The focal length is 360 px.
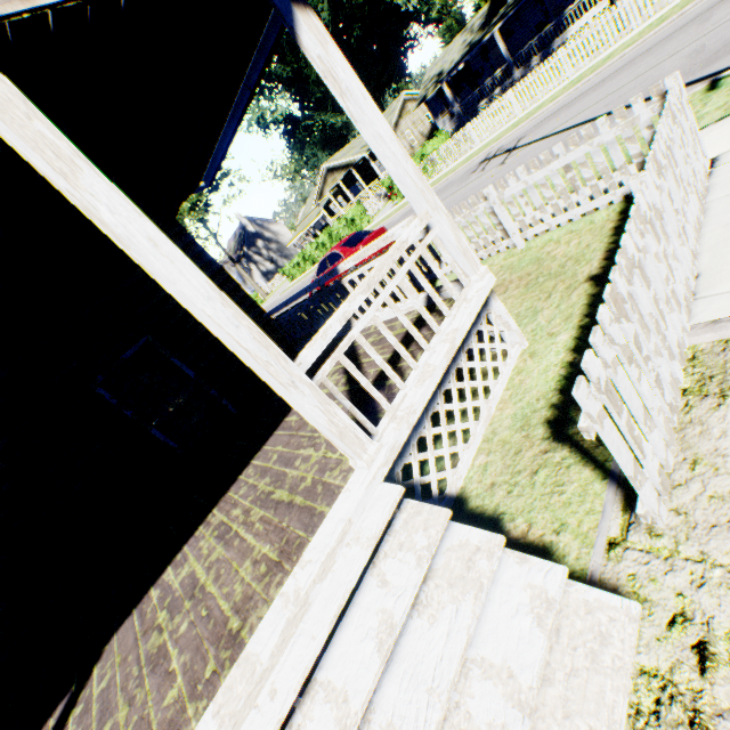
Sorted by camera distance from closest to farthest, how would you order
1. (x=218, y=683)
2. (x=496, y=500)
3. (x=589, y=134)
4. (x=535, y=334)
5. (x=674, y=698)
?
(x=674, y=698) → (x=218, y=683) → (x=496, y=500) → (x=535, y=334) → (x=589, y=134)

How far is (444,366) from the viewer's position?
3.45 meters

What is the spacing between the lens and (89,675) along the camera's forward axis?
12.1 ft

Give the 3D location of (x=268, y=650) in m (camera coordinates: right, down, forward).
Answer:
(-0.59, 1.75, 2.23)

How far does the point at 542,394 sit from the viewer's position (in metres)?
3.79

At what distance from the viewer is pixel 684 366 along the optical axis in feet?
9.69

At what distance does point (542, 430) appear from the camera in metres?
3.46

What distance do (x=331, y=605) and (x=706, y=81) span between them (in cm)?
1032

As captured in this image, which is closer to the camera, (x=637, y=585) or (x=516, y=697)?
(x=516, y=697)

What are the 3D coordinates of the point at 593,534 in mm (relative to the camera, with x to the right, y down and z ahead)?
(1584, 1173, 2527)

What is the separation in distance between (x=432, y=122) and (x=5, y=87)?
50154 millimetres

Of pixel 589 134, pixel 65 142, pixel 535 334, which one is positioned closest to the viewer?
pixel 65 142

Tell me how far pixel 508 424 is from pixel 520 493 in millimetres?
835

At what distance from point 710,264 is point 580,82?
597 inches

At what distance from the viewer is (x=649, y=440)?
2.32 m

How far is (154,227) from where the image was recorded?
225 centimetres

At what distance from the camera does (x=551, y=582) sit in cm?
213

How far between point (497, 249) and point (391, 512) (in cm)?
590

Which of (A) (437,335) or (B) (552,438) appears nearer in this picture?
(B) (552,438)

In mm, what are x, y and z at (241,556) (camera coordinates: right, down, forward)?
(-1160, 1791, 3422)

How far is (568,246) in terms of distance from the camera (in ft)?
18.5

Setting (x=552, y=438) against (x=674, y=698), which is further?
(x=552, y=438)

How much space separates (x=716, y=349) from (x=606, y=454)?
120 cm
